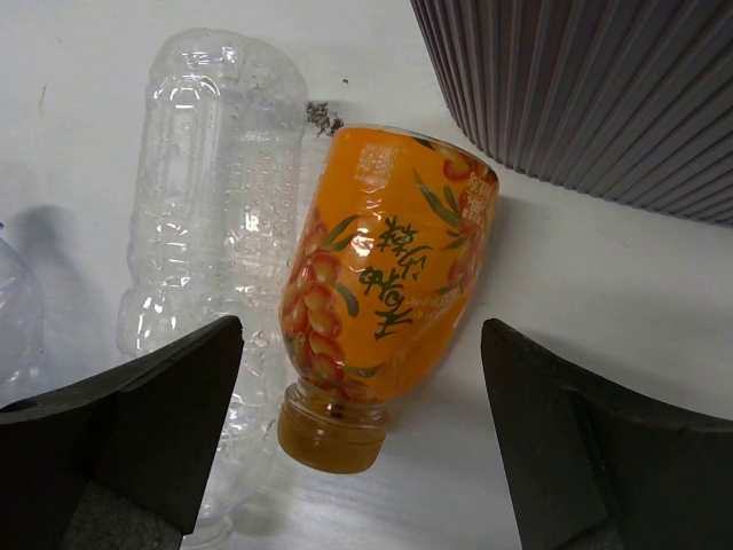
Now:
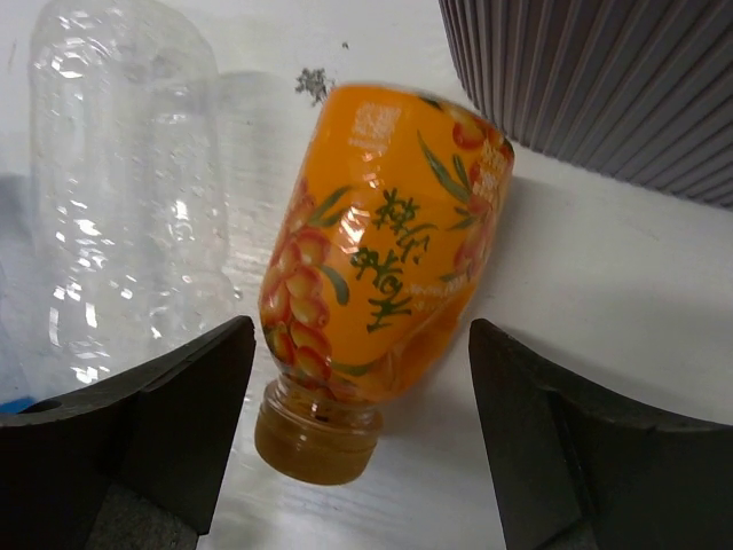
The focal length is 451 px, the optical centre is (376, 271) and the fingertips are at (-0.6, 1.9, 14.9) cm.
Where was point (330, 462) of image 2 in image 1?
[344, 454]
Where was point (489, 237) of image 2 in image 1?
[479, 253]
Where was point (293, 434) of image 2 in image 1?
[312, 430]
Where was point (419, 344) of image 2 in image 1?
[420, 349]
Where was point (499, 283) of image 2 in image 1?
[491, 292]
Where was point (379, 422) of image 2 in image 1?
[387, 418]
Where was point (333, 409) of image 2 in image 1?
[346, 407]
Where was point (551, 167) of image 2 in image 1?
[533, 187]
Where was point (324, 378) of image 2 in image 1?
[338, 380]
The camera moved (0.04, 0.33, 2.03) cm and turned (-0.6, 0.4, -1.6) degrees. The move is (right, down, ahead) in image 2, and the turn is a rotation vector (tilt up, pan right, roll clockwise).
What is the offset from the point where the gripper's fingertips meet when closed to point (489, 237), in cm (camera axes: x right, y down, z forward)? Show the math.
Same point in image 1: (479, 253)
Lens distortion: small
Corrected for the turn = (479, 253) rotated by (0.6, -0.4, 1.6) degrees = (476, 251)
Disparity in y = 251 - 237 = 14 px
Pixels from centre = 251 - 271 = -20 px
Depth = (focal length · move down - pixels from centre · move ahead) / disparity = (451 · 0.33 - (-20) · 2.03) / 14 = (148.83 - (-40.6)) / 14 = 189.43 / 14 = 13.5 cm
Right of the camera = (x - centre x) · depth / focal length = (489 - 376) · 13.5 / 451 = 3.4 cm
Down from the camera = (y - centre y) · depth / focal length = (237 - 271) · 13.5 / 451 = -1.0 cm
From the fingertips = (right, down, depth) - fingertips = (3.4, -1.0, 13.5) - (-0.6, 1.9, 14.9) = (4.0, -2.9, -1.4) cm
Between the fingers? no
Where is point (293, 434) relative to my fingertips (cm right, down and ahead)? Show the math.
Same point in image 1: (312, 430)
Lens distortion: small
Corrected for the turn = (312, 430) rotated by (0.6, -0.4, 1.6) degrees = (305, 423)
Disparity in x = 305 - 293 = 12 px
Pixels from centre = 305 - 376 = -71 px
Depth = (focal length · move right - pixels from centre · move ahead) / disparity = (451 · 0.04 - (-71) · 2.03) / 12 = (18.04 - (-144.13)) / 12 = 162.17 / 12 = 13.5 cm
Right of the camera = (x - centre x) · depth / focal length = (293 - 376) · 13.5 / 451 = -2.5 cm
Down from the camera = (y - centre y) · depth / focal length = (434 - 271) · 13.5 / 451 = 4.9 cm
From the fingertips = (right, down, depth) - fingertips = (-2.5, 4.9, 13.5) - (-0.6, 1.9, 14.9) = (-1.9, 3.0, -1.4) cm
Between the fingers? maybe
